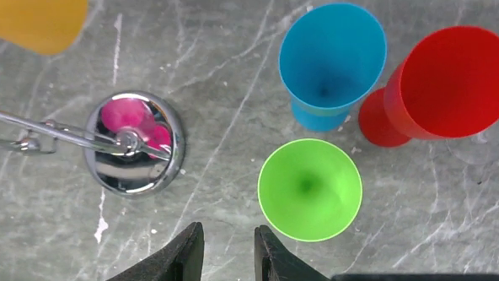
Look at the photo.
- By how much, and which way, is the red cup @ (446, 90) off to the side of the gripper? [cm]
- 19.4 centimetres to the right
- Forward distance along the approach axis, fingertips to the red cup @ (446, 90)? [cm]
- 18.4 centimetres
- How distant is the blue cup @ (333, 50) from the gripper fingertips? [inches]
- 9.6 inches
